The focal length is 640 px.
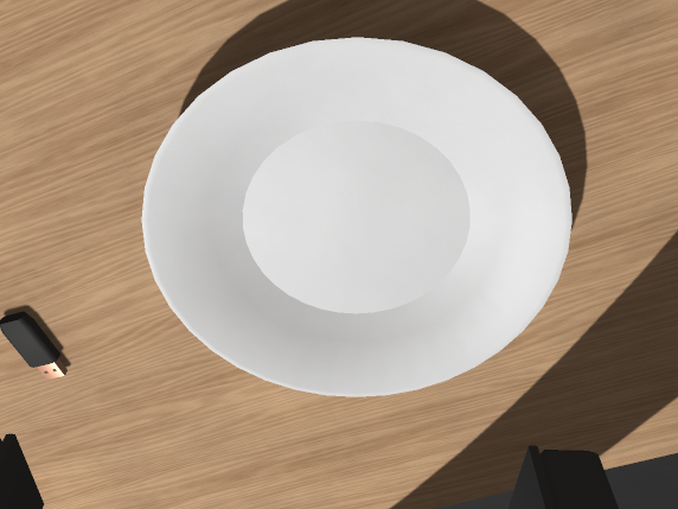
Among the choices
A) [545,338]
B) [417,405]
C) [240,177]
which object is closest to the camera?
[240,177]

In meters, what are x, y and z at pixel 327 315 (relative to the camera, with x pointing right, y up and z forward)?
(-0.006, -0.031, 0.332)

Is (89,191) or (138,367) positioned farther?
(138,367)

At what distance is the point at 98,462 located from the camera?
41.2 cm

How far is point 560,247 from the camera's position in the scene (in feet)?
0.925

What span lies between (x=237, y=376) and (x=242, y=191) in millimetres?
125

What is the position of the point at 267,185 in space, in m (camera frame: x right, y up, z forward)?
(-0.032, 0.031, 0.289)

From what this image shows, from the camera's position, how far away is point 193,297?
0.307 m

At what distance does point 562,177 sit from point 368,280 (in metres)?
0.107

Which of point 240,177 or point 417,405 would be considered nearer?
point 240,177

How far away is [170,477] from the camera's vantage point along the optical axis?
421mm

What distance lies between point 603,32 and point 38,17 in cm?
22.3

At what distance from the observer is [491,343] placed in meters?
0.318

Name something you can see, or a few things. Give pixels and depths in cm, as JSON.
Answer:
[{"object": "plate", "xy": [357, 217], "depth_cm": 29.8}, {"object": "plug", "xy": [32, 344], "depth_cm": 34.2}]

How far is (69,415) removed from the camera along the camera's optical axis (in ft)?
1.270

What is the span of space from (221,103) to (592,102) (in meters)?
0.154

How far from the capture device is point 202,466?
414 mm

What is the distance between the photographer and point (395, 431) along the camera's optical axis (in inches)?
15.40
